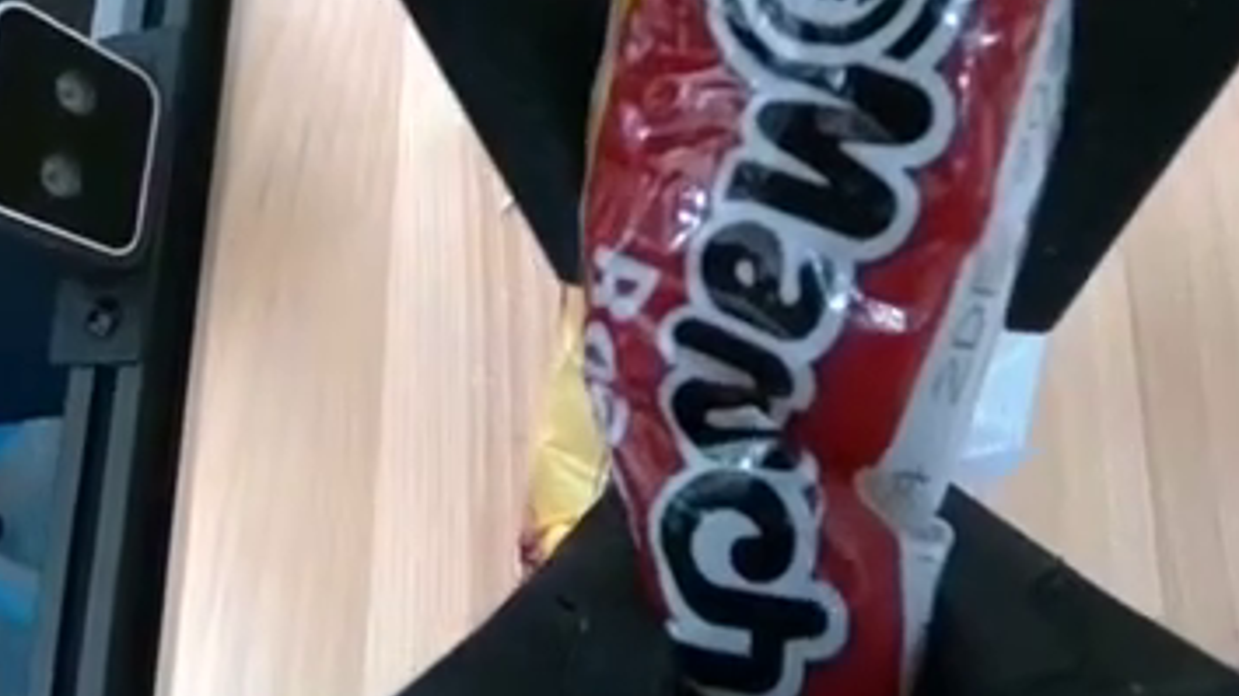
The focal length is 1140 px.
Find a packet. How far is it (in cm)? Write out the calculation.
Position in the image: (838, 33)
Endpoints: (589, 265), (1004, 306)
Size in the image = √((1004 − 589)² + (306 − 265)²) = 417 px
True size ≈ 2.6 cm
Distance from the camera = focal length × true size ÷ size in the image = 1140 × 2.6 ÷ 417 = 7.1 cm
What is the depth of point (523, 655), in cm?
6.4
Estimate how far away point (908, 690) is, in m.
0.071
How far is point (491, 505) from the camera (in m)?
0.216
